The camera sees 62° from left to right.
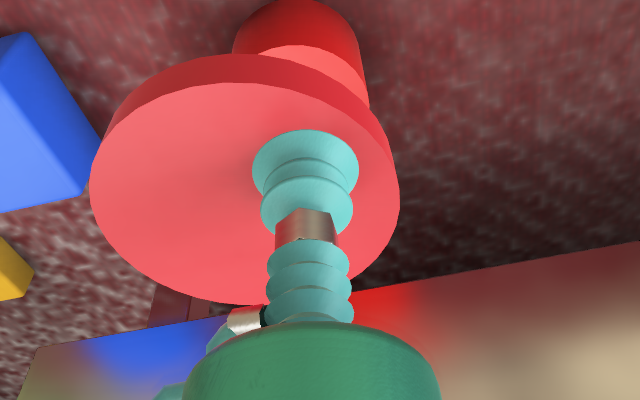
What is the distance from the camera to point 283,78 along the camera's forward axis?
0.111 m

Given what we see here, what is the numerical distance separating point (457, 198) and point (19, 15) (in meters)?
0.291

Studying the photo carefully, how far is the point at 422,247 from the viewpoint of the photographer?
41.3 cm

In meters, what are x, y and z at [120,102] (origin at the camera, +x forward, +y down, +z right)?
(0.315, -0.058, -0.118)

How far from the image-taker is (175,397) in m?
0.087

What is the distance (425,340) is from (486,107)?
154 millimetres

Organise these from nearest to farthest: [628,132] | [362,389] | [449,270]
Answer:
[362,389], [628,132], [449,270]

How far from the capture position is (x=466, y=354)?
0.242 m

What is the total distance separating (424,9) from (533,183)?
0.517 feet

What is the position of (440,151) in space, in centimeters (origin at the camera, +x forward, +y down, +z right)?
(34.9, -3.2, 7.9)

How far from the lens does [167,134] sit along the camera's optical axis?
0.115m

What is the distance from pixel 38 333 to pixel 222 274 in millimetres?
407

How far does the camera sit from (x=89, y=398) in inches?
10.80

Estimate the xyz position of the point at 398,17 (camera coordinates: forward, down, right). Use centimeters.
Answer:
(28.5, -9.8, 4.2)

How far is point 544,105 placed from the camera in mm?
327

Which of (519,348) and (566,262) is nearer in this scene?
(519,348)

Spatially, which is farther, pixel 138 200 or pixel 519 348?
pixel 519 348

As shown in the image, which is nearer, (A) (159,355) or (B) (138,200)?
(B) (138,200)

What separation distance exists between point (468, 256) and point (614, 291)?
17.7 cm

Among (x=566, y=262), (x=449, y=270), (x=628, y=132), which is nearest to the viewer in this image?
(x=566, y=262)

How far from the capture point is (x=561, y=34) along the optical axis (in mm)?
295

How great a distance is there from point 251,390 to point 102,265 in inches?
15.16

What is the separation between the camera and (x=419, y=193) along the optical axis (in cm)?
37.4
